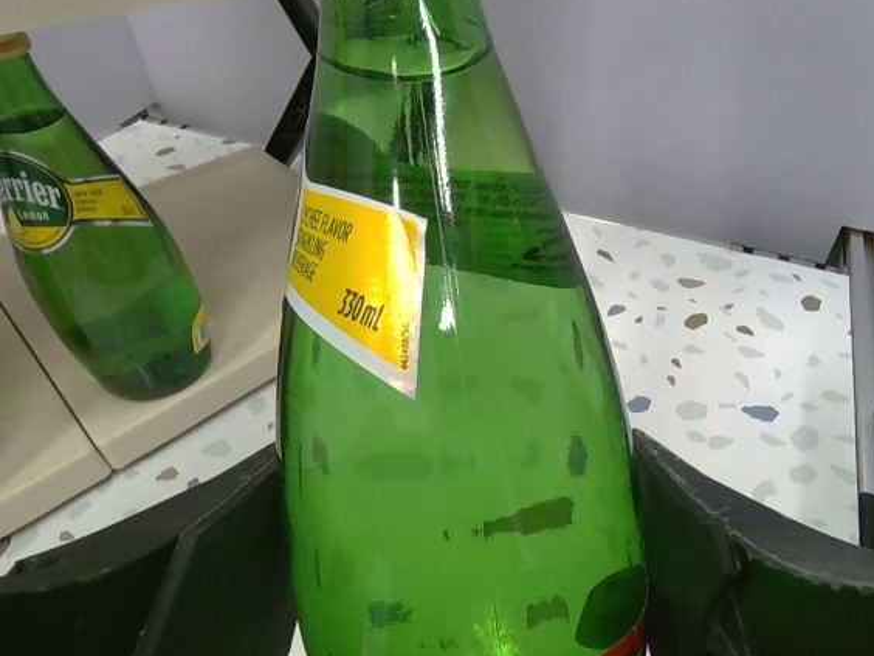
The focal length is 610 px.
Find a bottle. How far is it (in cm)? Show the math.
Position in the image: (101, 264)
Opposite edges: (17, 259), (132, 186)
Span in the image = √((132 − 17)² + (259 − 186)²) = 136 px
Real span ≈ 5.8 cm
Depth = focal length × real span / span in the image = 610 × 5.8 / 136 = 26.0 cm
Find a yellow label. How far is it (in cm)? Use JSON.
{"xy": [357, 261], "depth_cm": 8.8}
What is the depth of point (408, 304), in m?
0.09
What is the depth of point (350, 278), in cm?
8.9
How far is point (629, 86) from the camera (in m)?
0.49
